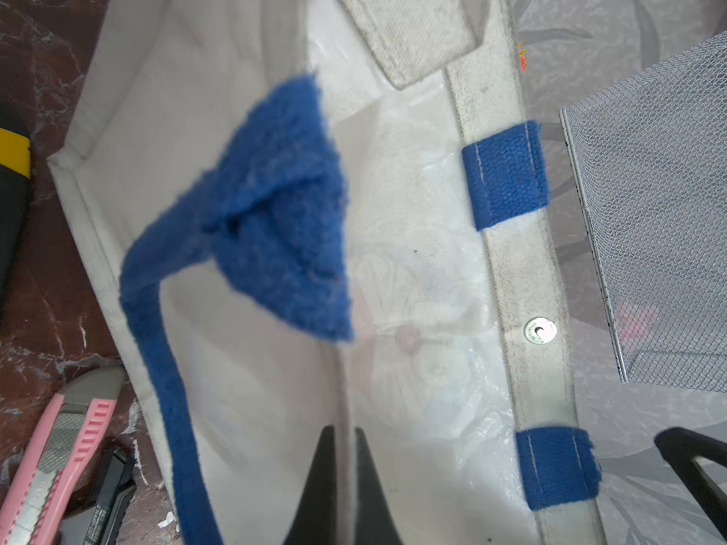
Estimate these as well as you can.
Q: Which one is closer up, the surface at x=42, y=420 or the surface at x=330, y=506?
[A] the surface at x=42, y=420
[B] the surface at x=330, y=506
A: [B]
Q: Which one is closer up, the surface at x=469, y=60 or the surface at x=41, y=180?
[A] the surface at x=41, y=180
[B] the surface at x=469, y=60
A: [B]
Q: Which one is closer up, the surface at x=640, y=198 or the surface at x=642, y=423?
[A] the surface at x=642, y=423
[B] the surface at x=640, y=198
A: [B]
